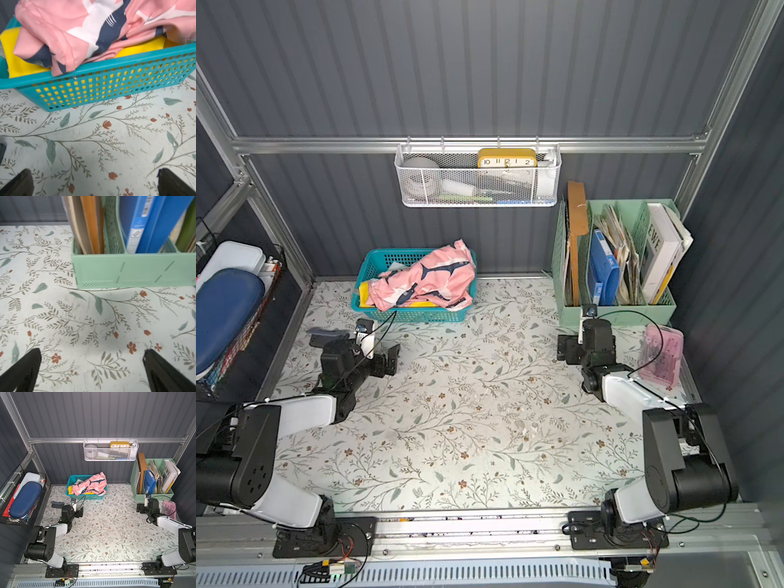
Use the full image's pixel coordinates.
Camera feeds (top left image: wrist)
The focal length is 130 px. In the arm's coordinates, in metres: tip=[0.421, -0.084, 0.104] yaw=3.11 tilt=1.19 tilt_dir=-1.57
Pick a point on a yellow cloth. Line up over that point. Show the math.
Yellow cloth: at (17, 62)
Going straight down, the gripper lands at: (100, 195)
Error right in the picture ≈ -0.098 m
Error up in the picture ≈ 0.122 m
Picture right, in the arm's axes = (cos(yaw), sin(yaw)) = (cos(3.11), sin(3.11)) = (-1.000, 0.032)
Picture up, in the arm's axes = (-sin(yaw), cos(yaw)) = (-0.032, -1.000)
Move = error right * picture right + error up * picture up = -0.098 * (-1.000, 0.032) + 0.122 * (-0.032, -1.000) = (0.094, -0.125) m
Goal = tip + move = (0.421, -0.084) + (0.094, -0.125) = (0.515, -0.209) m
Length of the move = sqrt(0.094^2 + (-0.125)^2) = 0.156 m
Lined up before moving (within 0.02 m)? 0.156 >= 0.02, so no
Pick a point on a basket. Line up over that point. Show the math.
Basket: at (109, 82)
Going straight down, the gripper lands at: (100, 195)
Error right in the picture ≈ 0.022 m
Error up in the picture ≈ 0.128 m
Picture right, in the arm's axes = (cos(yaw), sin(yaw)) = (cos(3.11), sin(3.11)) = (-1.000, 0.032)
Picture up, in the arm's axes = (-sin(yaw), cos(yaw)) = (-0.032, -1.000)
Move = error right * picture right + error up * picture up = 0.022 * (-1.000, 0.032) + 0.128 * (-0.032, -1.000) = (-0.026, -0.127) m
Goal = tip + move = (0.421, -0.084) + (-0.026, -0.127) = (0.395, -0.211) m
Length of the move = sqrt((-0.026)^2 + (-0.127)^2) = 0.130 m
Lined up before moving (within 0.02 m)? 0.130 >= 0.02, so no
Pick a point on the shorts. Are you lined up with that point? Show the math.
Shorts: at (89, 16)
Going straight down, the gripper lands at: (100, 195)
Error right in the picture ≈ 0.001 m
Error up in the picture ≈ 0.139 m
Picture right, in the arm's axes = (cos(yaw), sin(yaw)) = (cos(3.11), sin(3.11)) = (-1.000, 0.032)
Picture up, in the arm's axes = (-sin(yaw), cos(yaw)) = (-0.032, -1.000)
Move = error right * picture right + error up * picture up = 0.001 * (-1.000, 0.032) + 0.139 * (-0.032, -1.000) = (-0.005, -0.139) m
Goal = tip + move = (0.421, -0.084) + (-0.005, -0.139) = (0.416, -0.223) m
Length of the move = sqrt((-0.005)^2 + (-0.139)^2) = 0.139 m
Lined up (within 0.02 m)? 0.139 >= 0.02, so no
